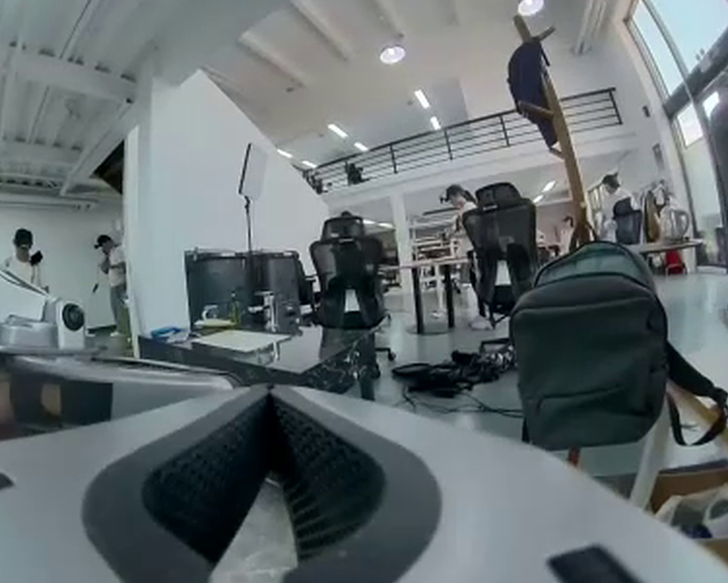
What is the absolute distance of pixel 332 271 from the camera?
7.037ft

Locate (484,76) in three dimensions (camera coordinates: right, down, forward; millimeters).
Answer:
(2854, -4345, 5396)

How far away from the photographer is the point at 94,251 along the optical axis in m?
3.585

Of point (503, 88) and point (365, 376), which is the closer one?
point (365, 376)

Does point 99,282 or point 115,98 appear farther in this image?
point 99,282

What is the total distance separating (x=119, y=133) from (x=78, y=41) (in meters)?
1.202

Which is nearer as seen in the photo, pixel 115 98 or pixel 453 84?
pixel 115 98

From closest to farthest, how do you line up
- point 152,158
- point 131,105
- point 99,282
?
point 152,158
point 131,105
point 99,282

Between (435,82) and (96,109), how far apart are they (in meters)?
6.434

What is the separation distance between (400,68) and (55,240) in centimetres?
774.3

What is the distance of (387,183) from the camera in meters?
6.837

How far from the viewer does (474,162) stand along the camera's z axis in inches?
238.20

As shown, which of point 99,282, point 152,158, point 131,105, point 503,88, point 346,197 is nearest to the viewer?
point 152,158

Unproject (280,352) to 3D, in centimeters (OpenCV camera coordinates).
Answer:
(-26.8, 20.9, 95.0)

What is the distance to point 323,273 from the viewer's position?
217.1 cm

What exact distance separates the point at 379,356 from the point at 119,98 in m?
3.264

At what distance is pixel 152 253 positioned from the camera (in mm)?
1629

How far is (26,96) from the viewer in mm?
1197

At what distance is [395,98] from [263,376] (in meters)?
6.926

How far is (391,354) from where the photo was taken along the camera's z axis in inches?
103.64

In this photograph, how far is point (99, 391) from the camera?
8.7 cm

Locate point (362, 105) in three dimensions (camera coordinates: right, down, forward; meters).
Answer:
(0.165, -4.275, 6.150)

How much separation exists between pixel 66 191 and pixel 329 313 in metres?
4.784
